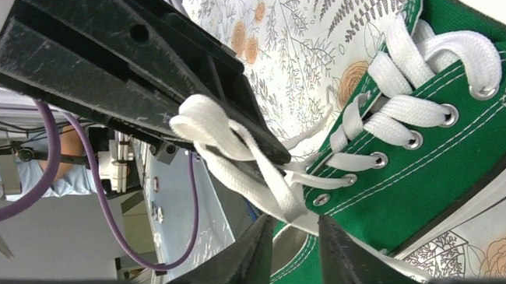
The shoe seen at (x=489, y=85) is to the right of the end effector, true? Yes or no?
yes
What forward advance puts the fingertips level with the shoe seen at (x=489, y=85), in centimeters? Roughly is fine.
2
